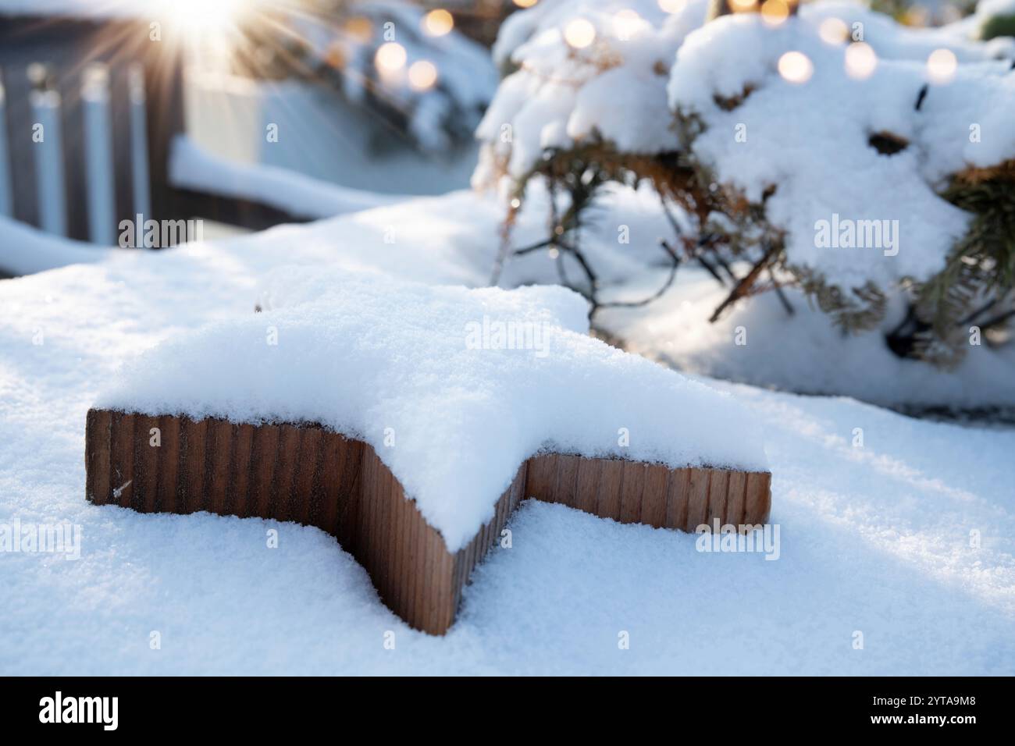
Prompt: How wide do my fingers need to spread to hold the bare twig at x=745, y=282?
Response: 0.005 m

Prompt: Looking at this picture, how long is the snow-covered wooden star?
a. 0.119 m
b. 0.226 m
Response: b

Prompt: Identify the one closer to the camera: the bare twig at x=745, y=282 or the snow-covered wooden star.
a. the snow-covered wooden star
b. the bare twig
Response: a

